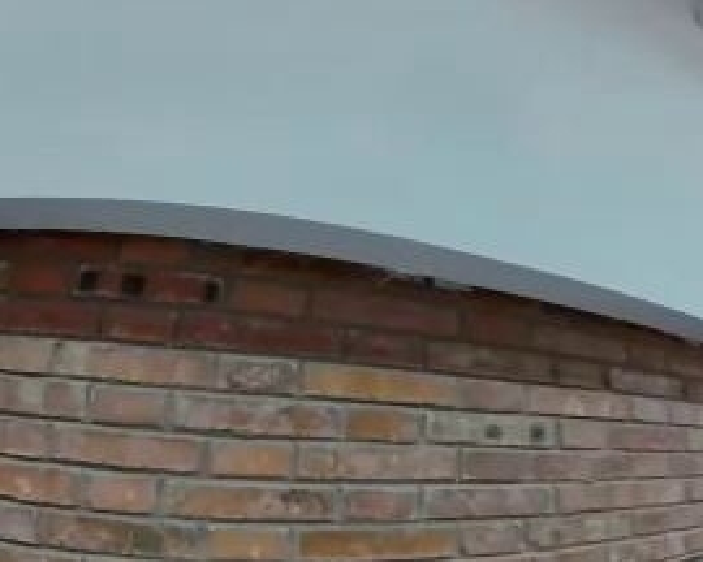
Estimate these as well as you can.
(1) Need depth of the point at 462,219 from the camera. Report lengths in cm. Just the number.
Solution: 54.9
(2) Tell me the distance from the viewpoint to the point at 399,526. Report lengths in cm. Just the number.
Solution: 50.1
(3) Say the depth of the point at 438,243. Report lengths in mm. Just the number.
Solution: 529
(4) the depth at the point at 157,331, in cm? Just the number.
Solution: 59.8
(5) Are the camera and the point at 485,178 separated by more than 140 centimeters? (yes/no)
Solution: No.
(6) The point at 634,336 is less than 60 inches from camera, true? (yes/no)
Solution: Yes.
